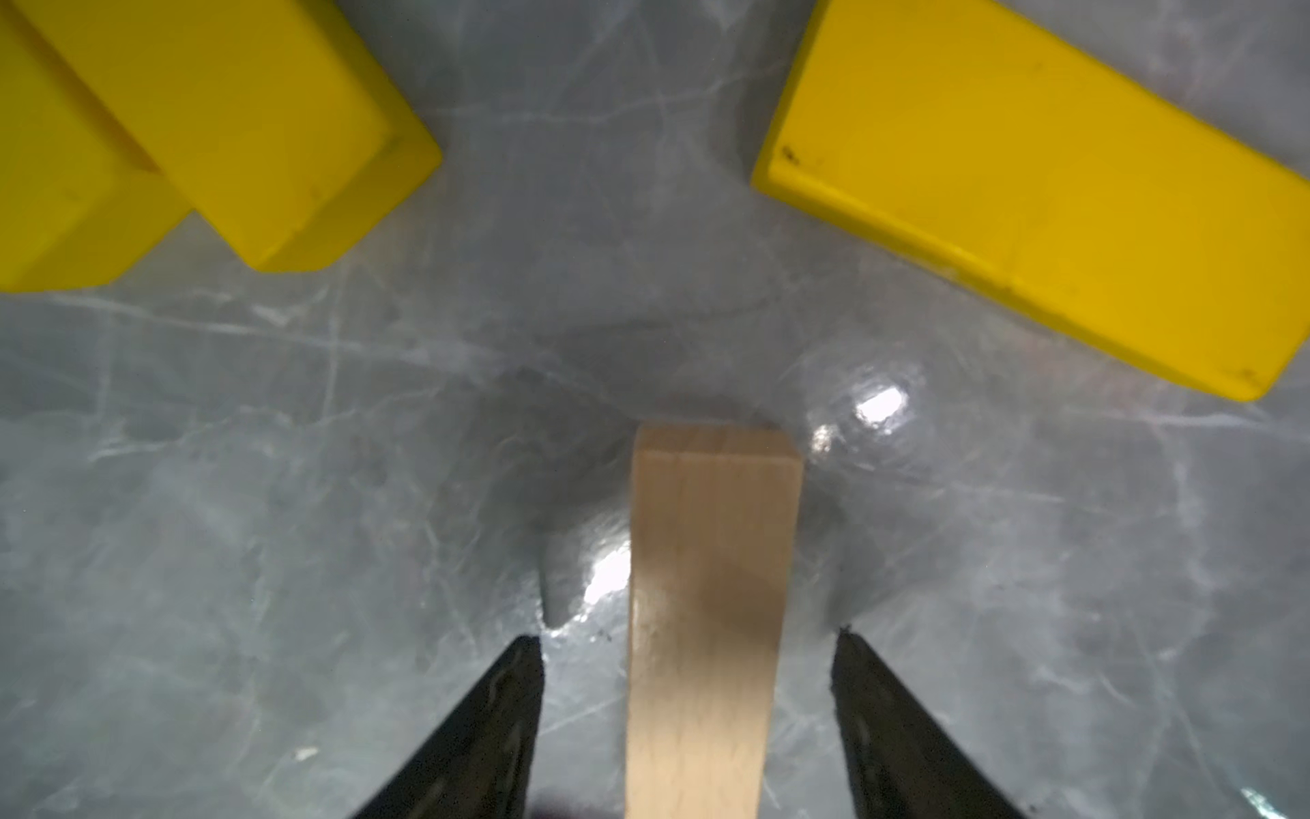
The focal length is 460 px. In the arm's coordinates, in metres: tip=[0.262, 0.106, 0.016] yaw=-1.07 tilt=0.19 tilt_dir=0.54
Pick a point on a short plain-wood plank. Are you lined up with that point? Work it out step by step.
Short plain-wood plank: pixel (707, 568)
Where the gripper would land: (671, 663)
Error right in the image: about 0.006 m
Error up in the image: about 0.024 m
Image right, in the arm's axes = (cos(yaw), sin(yaw)) = (cos(-1.07), sin(-1.07)) = (0.480, -0.877)
Image up, in the arm's axes = (-sin(yaw), cos(yaw)) = (0.877, 0.480)
Move = error right * image right + error up * image up = 0.006 * (0.480, -0.877) + 0.024 * (0.877, 0.480) = (0.024, 0.006) m
New position = tip + move = (0.262, 0.106) + (0.024, 0.006) = (0.286, 0.112) m
Length of the move = sqrt(0.024^2 + 0.006^2) = 0.025 m
Lined up (within 0.02 m)? 0.025 >= 0.02, so no
